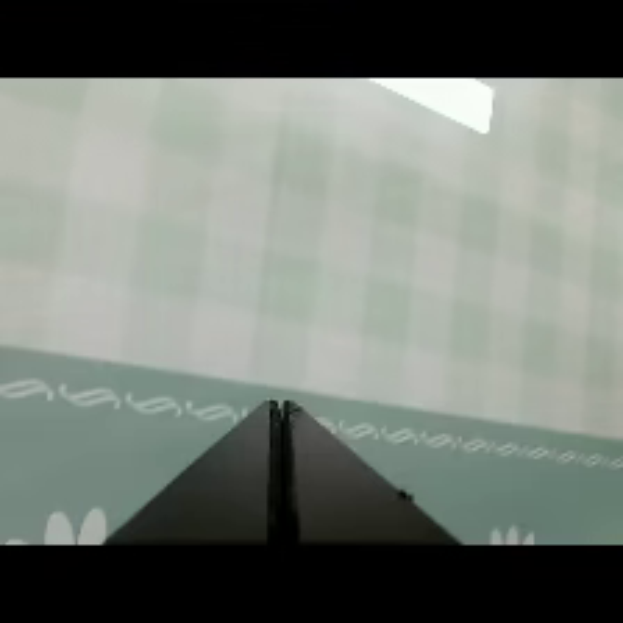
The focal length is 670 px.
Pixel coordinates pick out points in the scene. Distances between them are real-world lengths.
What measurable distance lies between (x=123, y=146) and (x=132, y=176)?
0.017 metres

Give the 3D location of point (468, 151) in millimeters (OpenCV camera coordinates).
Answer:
(132, -127, 495)

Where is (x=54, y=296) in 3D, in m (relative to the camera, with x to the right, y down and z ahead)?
(-0.117, -0.013, 0.331)

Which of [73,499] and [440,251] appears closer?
[73,499]

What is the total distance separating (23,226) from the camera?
12.87 inches

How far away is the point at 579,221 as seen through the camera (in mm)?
558

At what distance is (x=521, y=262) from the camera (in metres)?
0.515

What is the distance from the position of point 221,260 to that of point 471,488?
23.9 centimetres

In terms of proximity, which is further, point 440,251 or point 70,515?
point 440,251

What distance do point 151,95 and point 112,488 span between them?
8.32 inches

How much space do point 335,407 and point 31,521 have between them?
7.21 inches

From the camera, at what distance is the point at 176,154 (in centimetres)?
37.3

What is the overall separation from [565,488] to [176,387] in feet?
1.075

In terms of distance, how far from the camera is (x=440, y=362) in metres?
0.462

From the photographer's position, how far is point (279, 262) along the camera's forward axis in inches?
15.79

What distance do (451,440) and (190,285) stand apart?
215 millimetres

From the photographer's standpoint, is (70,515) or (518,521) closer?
(70,515)

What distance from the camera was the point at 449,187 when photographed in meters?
0.482

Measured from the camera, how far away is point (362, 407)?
42.4 centimetres

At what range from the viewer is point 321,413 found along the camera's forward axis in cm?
40.6

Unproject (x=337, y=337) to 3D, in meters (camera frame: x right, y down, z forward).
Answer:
(0.030, 0.010, 0.419)
